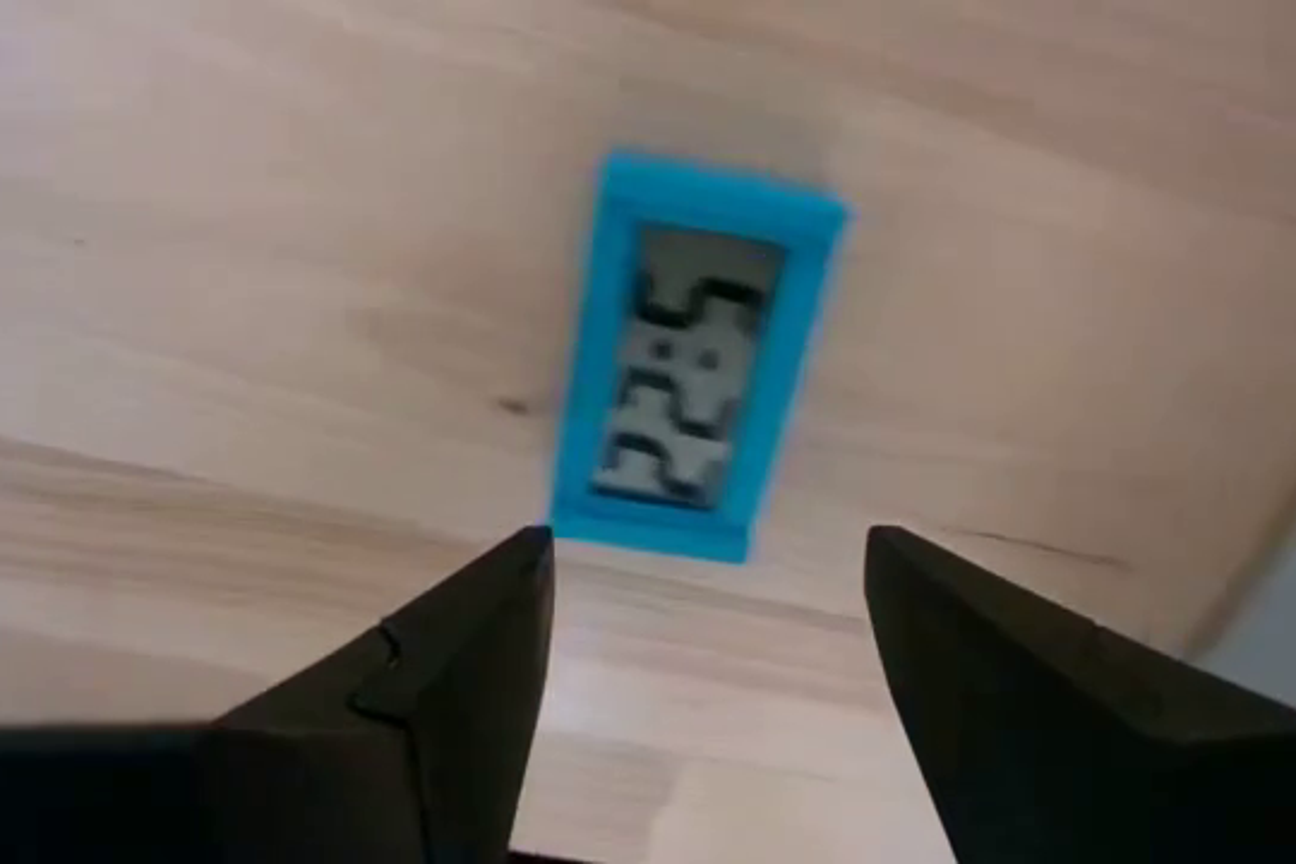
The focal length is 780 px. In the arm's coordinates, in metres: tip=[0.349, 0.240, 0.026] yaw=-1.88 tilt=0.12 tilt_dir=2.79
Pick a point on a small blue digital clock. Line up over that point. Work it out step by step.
Small blue digital clock: pixel (694, 394)
Going straight down, the gripper lands at: (711, 468)
Gap right in the image ≈ -0.002 m
Gap up in the image ≈ 0.014 m
Image right, in the arm's axes = (cos(yaw), sin(yaw)) = (cos(-1.88), sin(-1.88)) = (-0.304, -0.953)
Image up, in the arm's axes = (-sin(yaw), cos(yaw)) = (0.953, -0.304)
Move = gap right × image right + gap up × image up = -0.002 × (-0.304, -0.953) + 0.014 × (0.953, -0.304) = (0.014, -0.002) m
Target = tip + move = (0.349, 0.240) + (0.014, -0.002) = (0.363, 0.238) m
Distance to move = √(0.014² + (-0.002)²) = 0.014 m
Lined up before moving (within 0.02 m)? 0.014 < 0.02, so yes
